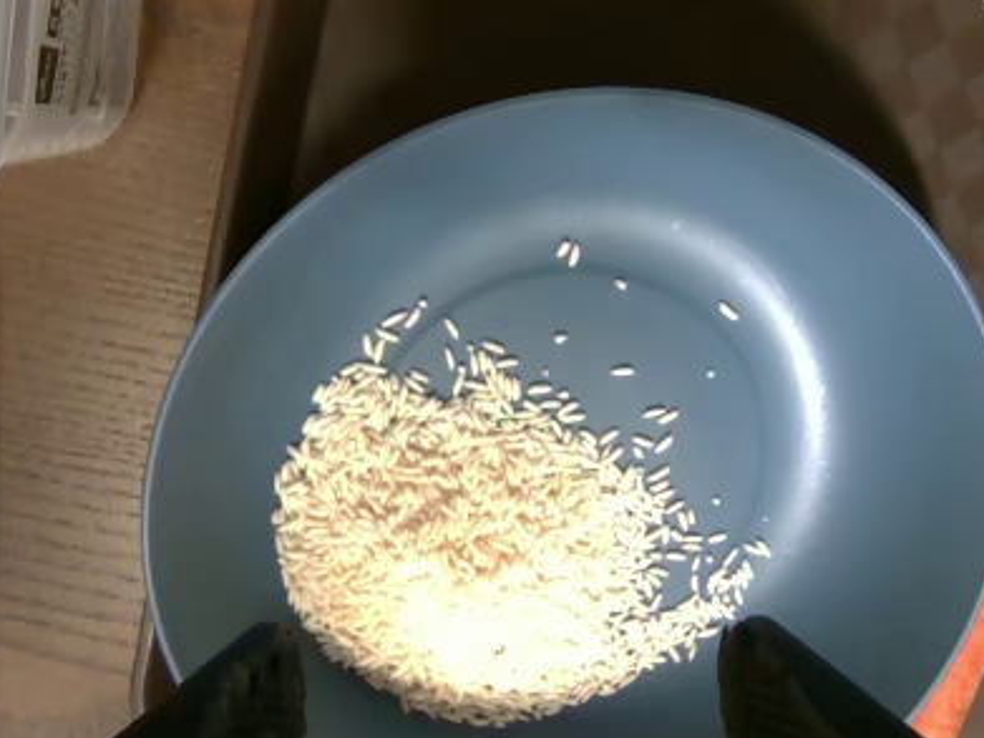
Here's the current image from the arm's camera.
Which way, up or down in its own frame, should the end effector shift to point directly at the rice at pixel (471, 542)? down
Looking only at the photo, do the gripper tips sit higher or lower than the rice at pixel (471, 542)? lower
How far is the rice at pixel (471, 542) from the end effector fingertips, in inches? 5
